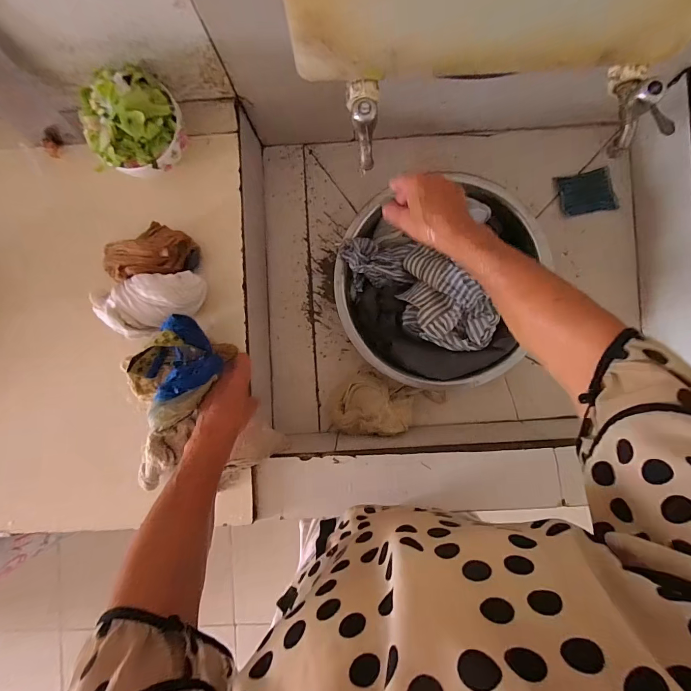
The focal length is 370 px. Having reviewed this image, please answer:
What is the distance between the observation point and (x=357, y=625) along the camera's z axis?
0.210 metres

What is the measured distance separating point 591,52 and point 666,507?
53.1cm

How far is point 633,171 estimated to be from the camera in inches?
26.21

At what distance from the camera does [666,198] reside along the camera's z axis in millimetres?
599

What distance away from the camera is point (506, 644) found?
170mm

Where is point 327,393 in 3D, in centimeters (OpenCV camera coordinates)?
(-3.4, 9.0, 69.9)

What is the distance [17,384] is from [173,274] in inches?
14.57

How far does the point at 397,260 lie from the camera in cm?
60.3

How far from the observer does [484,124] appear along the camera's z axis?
0.656 metres

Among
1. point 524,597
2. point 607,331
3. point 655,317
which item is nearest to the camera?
point 524,597

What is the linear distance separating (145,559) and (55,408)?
50.0cm

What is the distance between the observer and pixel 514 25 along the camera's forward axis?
0.492 meters

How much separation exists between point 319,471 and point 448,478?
196 millimetres

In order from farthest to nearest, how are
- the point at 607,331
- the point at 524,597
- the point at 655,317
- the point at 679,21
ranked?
the point at 655,317, the point at 679,21, the point at 607,331, the point at 524,597

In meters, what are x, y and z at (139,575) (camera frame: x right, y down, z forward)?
(-0.170, 0.190, 0.305)

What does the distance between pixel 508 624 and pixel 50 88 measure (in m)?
0.790

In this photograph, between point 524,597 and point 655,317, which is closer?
point 524,597

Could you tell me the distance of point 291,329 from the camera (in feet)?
2.268

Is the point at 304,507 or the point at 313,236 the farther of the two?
the point at 313,236

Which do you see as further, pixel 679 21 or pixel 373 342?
pixel 373 342

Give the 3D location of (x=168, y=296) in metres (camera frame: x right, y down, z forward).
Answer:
(-0.234, -0.065, 0.489)

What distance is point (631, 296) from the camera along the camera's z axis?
0.673 meters

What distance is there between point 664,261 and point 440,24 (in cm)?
51.1
